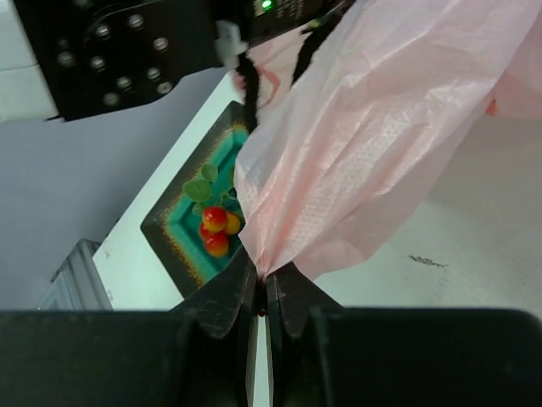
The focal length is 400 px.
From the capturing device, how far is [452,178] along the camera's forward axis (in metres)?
0.315

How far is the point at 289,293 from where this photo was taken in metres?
0.091

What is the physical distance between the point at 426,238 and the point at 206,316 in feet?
0.876

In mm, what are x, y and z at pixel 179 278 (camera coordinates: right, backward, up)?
(-99, -425, -81)

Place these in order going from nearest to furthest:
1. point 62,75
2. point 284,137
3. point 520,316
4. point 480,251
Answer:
point 520,316 → point 284,137 → point 62,75 → point 480,251

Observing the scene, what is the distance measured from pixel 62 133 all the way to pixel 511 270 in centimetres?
55.1

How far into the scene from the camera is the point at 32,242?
59.7 centimetres

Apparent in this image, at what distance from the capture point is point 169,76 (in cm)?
19.1

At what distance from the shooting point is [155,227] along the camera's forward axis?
496mm

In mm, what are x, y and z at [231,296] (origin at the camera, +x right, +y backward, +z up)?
(-9, -90, -21)

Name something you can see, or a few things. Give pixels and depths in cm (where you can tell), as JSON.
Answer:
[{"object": "bag", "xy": [395, 123]}, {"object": "tray", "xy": [167, 238], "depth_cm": 47.4}]

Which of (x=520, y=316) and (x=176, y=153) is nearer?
(x=520, y=316)

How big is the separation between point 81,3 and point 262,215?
0.121 m

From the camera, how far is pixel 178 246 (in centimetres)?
45.7

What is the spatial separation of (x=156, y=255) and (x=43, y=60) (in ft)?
1.060

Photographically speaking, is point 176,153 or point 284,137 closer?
point 284,137

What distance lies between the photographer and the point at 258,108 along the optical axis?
0.725ft

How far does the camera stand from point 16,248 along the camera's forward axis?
1.924 feet
